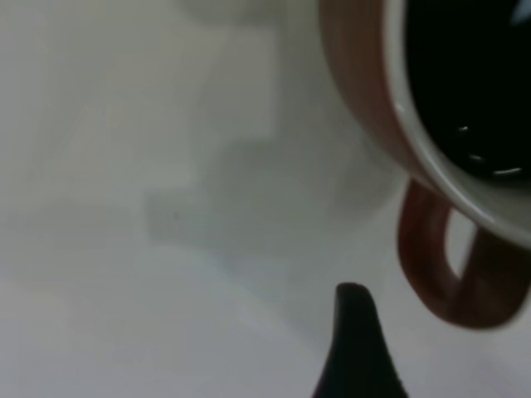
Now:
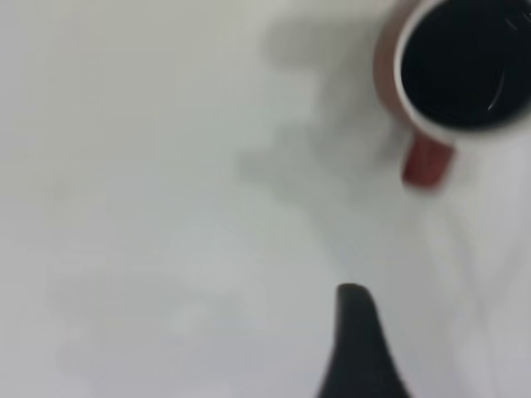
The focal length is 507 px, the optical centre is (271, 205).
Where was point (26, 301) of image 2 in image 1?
out of view
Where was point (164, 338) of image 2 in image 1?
[193, 339]
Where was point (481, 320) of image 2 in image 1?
out of view
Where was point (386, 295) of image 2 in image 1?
out of view
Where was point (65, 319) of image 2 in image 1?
out of view
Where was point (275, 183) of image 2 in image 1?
out of view
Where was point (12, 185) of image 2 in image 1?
out of view
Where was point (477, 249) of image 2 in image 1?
out of view
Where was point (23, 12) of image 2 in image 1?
out of view
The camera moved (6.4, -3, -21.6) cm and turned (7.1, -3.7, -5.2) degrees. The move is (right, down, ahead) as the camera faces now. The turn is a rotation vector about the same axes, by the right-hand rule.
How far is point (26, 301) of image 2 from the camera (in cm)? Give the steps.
Same point in image 1: out of view, so can't triangulate
Estimated depth ≈ 44.0 cm
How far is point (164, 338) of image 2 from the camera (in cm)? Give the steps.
Same point in image 1: (193, 339)
Lens distortion: small
Without the rotation = (193, 339) rotated by (-7.1, 3.7, 5.2) degrees = (209, 401)
Disparity in y = 401 - 338 = 63 px
Pixels from centre = 401 - 205 = 196 px
Depth = (focal length * move down - pixels from centre * move ahead) / disparity = (507 * (-3) - 196 * (-21.6)) / 63 = (-1521 - (-4233.6)) / 63 = 2712.6 / 63 = 43.1 cm
